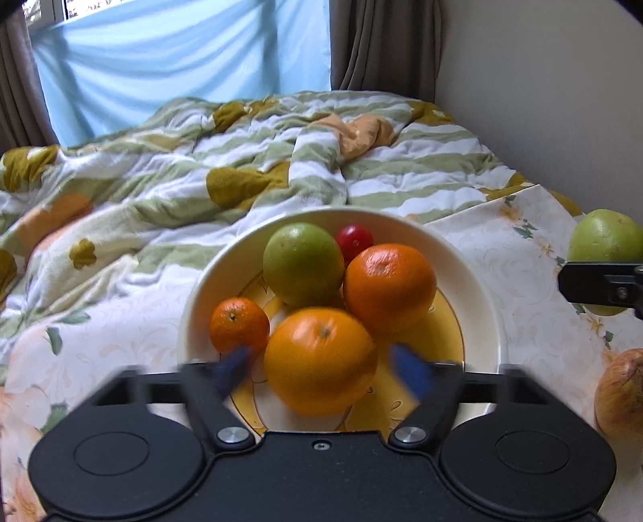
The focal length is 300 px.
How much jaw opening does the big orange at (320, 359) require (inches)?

Approx. 2.1 in

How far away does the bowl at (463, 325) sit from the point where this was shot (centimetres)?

Approx. 18.3 cm

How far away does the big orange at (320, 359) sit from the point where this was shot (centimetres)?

Approx. 13.2 cm

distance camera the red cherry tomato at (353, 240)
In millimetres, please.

Approx. 200 mm

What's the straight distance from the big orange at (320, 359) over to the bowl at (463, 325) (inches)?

Approx. 4.2 in

